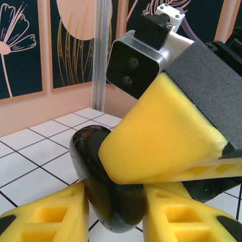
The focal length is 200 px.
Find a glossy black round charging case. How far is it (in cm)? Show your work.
Position in the image: (103, 187)
Opposite edges: (79, 130), (134, 226)
Size in the image = √((134 - 79)² + (226 - 130)²) = 111 px
Real size ≈ 4.4 cm
Distance from the camera = focal length · real size / size in the image = 200 · 4.4 / 111 = 7.9 cm
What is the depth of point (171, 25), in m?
0.135
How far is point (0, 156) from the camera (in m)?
0.493
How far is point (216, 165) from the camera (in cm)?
6.8
